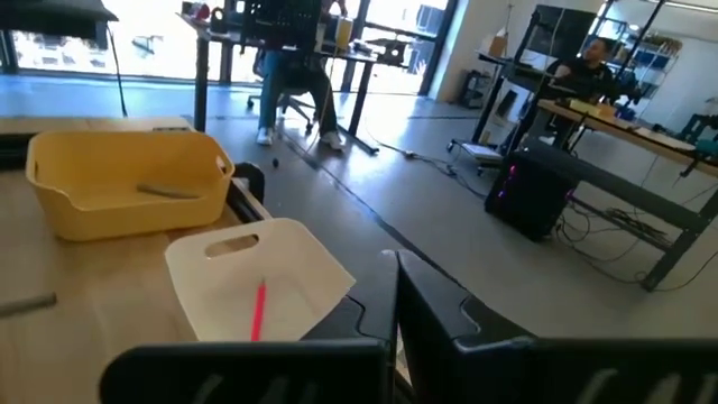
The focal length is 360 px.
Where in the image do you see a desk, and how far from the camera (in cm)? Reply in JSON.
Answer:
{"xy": [628, 128], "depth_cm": 236.9}

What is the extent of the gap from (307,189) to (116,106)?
1.570 m

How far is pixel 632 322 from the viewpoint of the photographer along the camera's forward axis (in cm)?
201.1

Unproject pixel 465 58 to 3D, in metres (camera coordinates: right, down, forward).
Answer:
(1.506, -2.201, 5.533)

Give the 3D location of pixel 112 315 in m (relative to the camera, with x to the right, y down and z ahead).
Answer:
(-0.237, 0.105, 0.336)

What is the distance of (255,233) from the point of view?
38.3cm

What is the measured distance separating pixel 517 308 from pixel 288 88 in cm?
230.6

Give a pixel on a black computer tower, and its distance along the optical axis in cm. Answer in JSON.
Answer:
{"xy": [536, 192], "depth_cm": 251.5}

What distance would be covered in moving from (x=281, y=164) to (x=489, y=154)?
6.683ft

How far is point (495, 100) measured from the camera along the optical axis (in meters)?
3.609

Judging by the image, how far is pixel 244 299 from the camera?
38.5 centimetres

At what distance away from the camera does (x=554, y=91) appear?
9.647ft

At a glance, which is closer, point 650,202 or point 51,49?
point 650,202

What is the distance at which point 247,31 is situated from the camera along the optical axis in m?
2.090

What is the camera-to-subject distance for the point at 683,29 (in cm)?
377.9

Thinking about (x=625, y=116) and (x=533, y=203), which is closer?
(x=533, y=203)

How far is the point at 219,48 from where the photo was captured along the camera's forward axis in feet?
11.293

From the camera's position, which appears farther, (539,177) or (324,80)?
(324,80)

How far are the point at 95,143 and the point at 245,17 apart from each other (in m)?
1.883

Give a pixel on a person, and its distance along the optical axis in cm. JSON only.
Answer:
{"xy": [589, 56], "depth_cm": 281.6}
